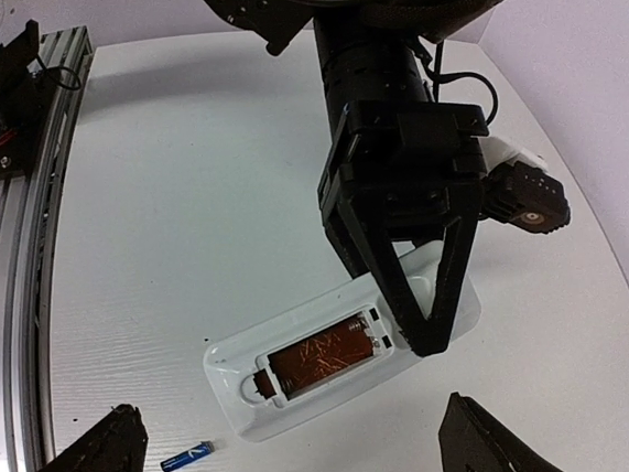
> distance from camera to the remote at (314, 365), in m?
Around 0.153 metres
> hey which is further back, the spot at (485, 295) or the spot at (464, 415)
The spot at (485, 295)
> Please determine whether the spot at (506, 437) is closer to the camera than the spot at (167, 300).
Yes
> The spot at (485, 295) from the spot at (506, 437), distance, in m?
Around 0.326 metres
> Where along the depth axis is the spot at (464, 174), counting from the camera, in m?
Around 0.156 metres
